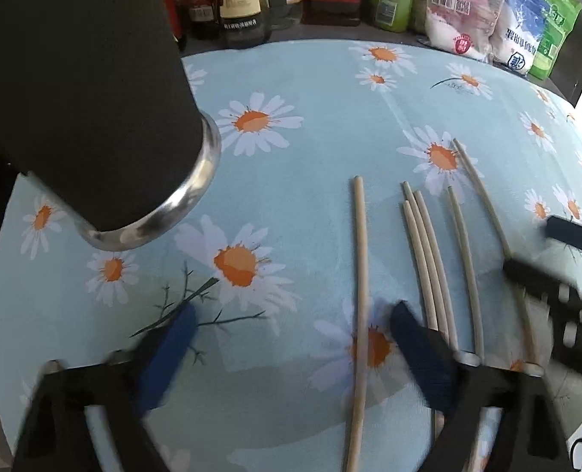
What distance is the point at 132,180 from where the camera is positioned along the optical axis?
0.109 metres

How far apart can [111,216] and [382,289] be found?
145mm

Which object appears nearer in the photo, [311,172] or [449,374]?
[449,374]

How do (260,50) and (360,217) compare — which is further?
(260,50)

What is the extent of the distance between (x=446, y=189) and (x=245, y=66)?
18.8 centimetres

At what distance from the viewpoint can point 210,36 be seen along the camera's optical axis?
21.7cm

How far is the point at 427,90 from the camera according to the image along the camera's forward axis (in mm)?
185

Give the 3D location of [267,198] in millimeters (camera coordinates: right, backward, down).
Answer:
(-12, -141, -20)

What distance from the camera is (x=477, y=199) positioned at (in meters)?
0.142

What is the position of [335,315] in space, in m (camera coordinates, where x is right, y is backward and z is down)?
(0.021, -0.117, 0.037)

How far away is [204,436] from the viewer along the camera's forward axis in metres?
0.093

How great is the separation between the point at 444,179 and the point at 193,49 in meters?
0.267

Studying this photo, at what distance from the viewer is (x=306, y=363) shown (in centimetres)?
10.9

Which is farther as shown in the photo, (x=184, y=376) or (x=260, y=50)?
(x=260, y=50)

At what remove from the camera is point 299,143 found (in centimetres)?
15.6

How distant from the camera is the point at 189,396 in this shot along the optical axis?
101 mm

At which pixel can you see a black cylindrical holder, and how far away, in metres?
(91, 106), 0.068 metres

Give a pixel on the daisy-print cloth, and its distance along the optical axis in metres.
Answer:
(313, 127), 0.162 metres
